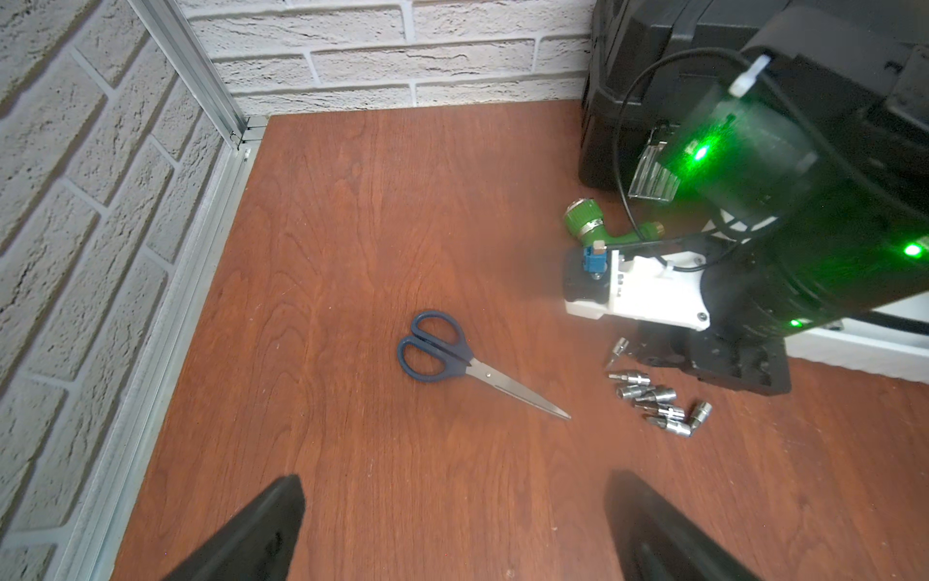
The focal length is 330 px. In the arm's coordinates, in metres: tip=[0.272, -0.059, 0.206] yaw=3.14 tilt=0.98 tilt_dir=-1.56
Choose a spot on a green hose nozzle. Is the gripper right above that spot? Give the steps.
Green hose nozzle: pixel (598, 229)
Where the gripper would land: (464, 489)
Gap right in the picture ≈ 0.147 m
Gap up in the picture ≈ 0.225 m
Picture right, in the arm's axes = (cos(yaw), sin(yaw)) = (cos(3.14), sin(3.14)) = (-1.000, 0.002)
Picture up, in the arm's axes = (-sin(yaw), cos(yaw)) = (-0.002, -1.000)
Move = gap right * picture right + gap up * picture up = 0.147 * (-1.000, 0.002) + 0.225 * (-0.002, -1.000) = (-0.147, -0.225) m
New position = tip + move = (0.272, -0.059) + (-0.147, -0.225) = (0.125, -0.284) m
Length of the move = sqrt((-0.147)^2 + (-0.225)^2) = 0.269 m
Lined up (within 0.02 m)? 0.269 >= 0.02, so no
